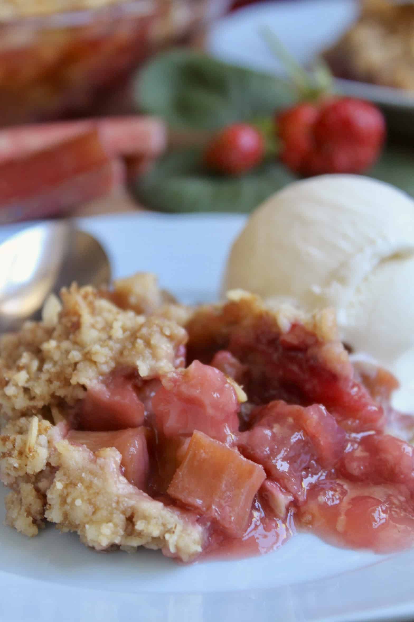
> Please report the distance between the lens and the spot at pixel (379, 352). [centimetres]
26.6
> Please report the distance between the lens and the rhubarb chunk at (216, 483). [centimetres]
21.6
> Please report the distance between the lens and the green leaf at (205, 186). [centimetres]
39.9
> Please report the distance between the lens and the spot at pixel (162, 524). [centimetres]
20.9
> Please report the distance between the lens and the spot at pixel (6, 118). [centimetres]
44.7
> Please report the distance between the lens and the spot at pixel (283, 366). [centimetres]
24.8
